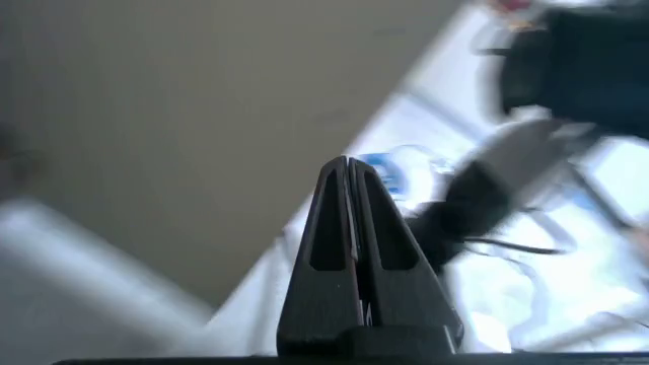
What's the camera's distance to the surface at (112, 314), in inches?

25.4 inches.

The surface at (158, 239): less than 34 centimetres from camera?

No.

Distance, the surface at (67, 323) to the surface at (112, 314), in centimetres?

7.1 centimetres.

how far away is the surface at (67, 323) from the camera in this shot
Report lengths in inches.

23.4 inches.

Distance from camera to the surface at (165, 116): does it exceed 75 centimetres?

No.

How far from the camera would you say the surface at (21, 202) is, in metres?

0.548 metres.

